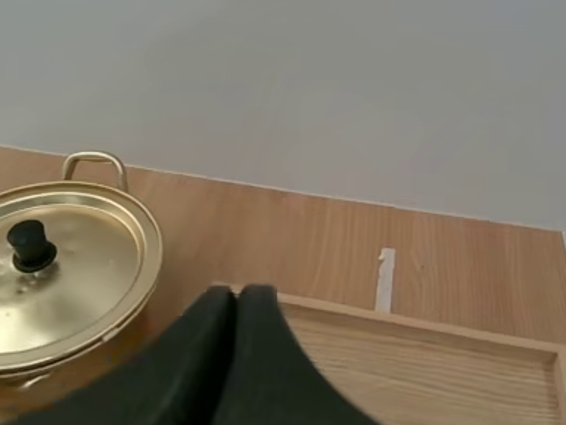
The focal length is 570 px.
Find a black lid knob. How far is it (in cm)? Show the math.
Position in the image: (33, 253)
Edge pixels: (18, 222), (41, 269)
Span in pixels = sqrt((41 - 18)^2 + (269 - 222)^2) = 52 px
Real span ≈ 3.4 cm
Distance from the camera = focal length * real span / span in pixels = 570 * 3.4 / 52 = 37.3 cm
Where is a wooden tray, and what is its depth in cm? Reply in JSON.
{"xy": [488, 400], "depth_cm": 38.0}
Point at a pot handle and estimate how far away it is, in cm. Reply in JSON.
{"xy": [96, 157], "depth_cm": 45.2}
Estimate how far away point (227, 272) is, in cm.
47.9
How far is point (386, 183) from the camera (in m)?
0.541
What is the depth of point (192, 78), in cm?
51.6
